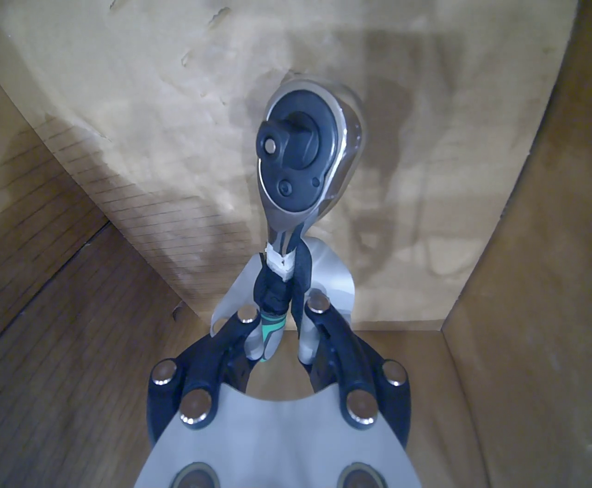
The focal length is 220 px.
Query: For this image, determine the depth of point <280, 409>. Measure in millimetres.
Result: Close to 61 mm.
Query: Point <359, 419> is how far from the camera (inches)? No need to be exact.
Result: Somewhere near 2 in.
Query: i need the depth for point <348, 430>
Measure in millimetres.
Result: 58 mm.
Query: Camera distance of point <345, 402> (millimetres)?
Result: Point <345, 402> sits about 60 mm away.
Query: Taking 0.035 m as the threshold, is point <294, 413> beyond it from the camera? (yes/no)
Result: yes
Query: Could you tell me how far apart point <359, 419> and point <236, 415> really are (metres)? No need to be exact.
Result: Looks like 0.03 m.
